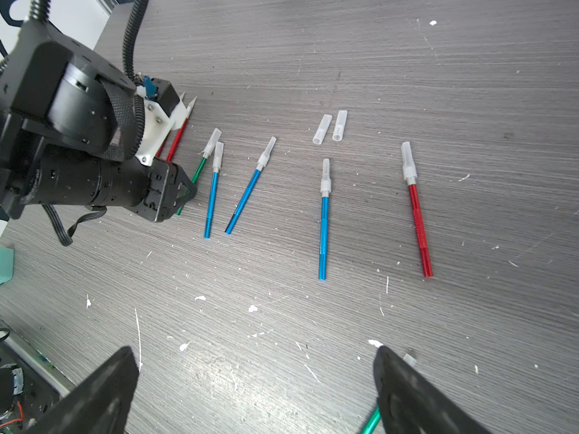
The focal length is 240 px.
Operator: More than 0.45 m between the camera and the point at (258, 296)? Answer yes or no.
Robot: No.
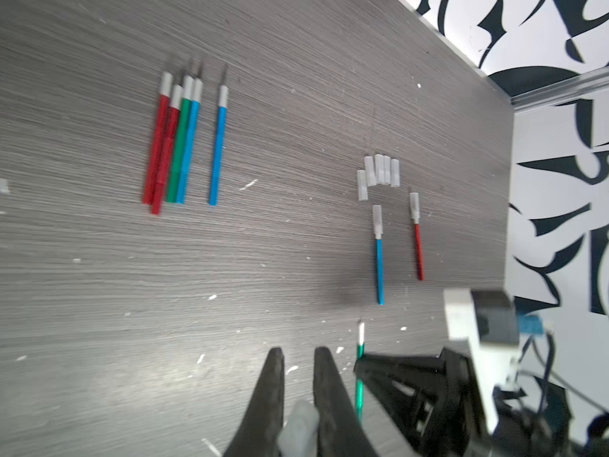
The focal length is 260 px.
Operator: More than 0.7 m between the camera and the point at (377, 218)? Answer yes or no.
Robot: No.
